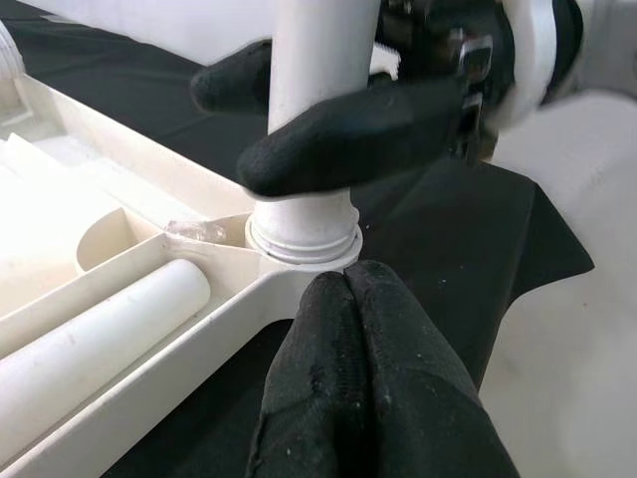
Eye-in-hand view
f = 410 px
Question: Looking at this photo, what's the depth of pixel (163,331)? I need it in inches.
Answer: 7.2

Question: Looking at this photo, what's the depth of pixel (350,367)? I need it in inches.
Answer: 2.4

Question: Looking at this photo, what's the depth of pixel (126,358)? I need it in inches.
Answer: 6.6

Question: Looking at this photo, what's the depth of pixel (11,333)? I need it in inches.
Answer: 6.4

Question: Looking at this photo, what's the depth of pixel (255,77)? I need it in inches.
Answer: 6.4

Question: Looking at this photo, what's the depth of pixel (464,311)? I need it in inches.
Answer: 9.9

